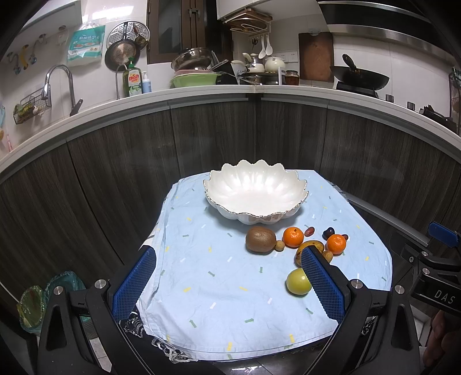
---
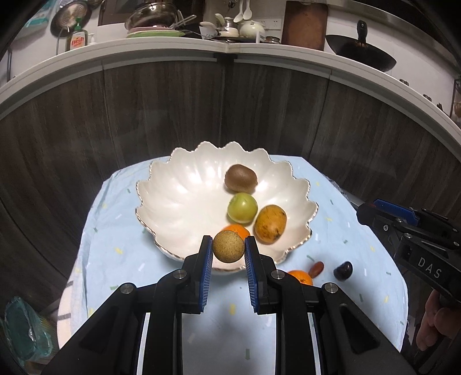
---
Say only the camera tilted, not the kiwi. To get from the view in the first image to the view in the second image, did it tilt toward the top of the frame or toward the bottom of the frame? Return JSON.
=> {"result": "toward the bottom of the frame"}
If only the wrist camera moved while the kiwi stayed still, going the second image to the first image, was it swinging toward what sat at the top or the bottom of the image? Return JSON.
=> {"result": "the top"}
